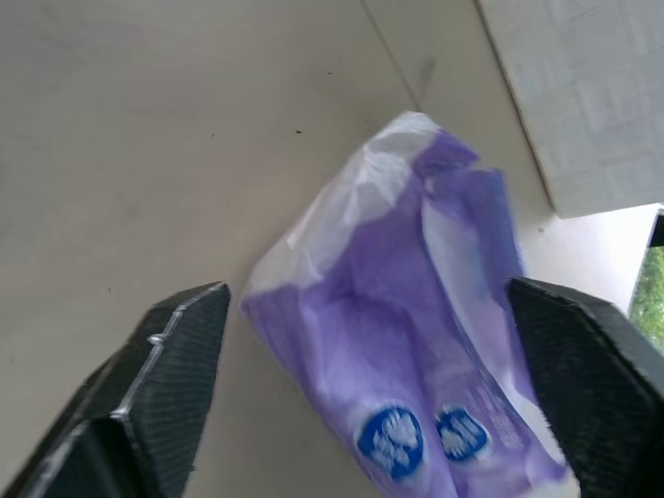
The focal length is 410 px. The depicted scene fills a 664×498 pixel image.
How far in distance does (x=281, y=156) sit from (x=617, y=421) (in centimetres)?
13.5

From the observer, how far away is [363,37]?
205 millimetres

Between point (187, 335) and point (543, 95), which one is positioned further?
point (543, 95)

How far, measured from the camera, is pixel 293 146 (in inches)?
6.57

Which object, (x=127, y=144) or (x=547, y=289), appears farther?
(x=127, y=144)

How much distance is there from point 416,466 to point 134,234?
11.3 cm

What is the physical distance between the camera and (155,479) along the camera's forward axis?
0.063 meters

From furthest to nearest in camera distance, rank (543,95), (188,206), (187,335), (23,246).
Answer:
(543,95)
(188,206)
(23,246)
(187,335)

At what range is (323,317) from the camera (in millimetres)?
128

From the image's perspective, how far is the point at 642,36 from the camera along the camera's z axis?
226mm

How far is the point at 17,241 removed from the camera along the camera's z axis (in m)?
0.105

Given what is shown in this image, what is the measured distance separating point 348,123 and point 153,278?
0.368 ft

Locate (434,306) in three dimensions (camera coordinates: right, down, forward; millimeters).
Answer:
(39, 21, 147)

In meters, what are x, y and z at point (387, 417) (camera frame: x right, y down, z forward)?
(0.018, 0.051, 0.123)

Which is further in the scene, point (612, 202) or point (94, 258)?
point (612, 202)

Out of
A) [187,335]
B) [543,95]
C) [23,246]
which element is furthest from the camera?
[543,95]

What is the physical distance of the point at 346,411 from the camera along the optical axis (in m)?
0.121

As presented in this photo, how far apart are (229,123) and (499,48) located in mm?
221

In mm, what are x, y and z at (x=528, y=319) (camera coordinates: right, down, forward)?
(45, 15, 90)

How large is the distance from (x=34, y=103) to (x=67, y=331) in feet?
0.208

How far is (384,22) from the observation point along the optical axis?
0.218 metres

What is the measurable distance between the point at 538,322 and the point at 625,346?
21mm

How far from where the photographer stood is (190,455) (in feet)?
0.243
